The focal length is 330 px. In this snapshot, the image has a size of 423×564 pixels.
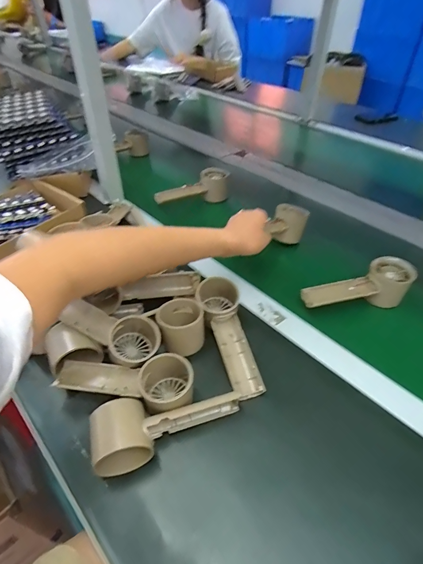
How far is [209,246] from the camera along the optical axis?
0.407 meters

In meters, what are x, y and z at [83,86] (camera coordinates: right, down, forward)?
(-0.214, -0.328, 0.556)

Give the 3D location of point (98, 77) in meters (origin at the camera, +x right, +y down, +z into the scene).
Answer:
(-0.187, -0.341, 0.552)

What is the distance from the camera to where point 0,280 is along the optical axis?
245 millimetres

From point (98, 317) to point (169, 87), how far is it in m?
1.131

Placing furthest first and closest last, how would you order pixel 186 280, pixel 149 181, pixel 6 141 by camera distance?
1. pixel 149 181
2. pixel 6 141
3. pixel 186 280

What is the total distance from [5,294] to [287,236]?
0.461m

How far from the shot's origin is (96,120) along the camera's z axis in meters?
0.606

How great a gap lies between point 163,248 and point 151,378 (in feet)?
0.507

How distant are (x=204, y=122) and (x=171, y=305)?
1.633 m

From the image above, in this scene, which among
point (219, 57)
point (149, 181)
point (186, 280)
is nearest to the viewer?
point (186, 280)

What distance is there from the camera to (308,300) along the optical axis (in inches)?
18.82

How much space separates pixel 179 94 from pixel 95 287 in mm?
1182

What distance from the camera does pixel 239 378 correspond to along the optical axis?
1.316 feet

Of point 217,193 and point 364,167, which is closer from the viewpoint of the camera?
point 217,193

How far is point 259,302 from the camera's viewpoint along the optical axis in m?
0.498

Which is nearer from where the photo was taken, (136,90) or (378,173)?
(378,173)

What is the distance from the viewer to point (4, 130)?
1.997ft

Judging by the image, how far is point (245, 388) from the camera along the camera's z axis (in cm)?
39.5

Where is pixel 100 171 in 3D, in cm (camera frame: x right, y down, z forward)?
(-23.0, -22.8, 68.8)

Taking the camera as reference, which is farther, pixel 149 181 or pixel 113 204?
pixel 149 181

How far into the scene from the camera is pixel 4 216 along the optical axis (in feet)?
1.897

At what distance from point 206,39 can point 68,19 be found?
5.074 ft
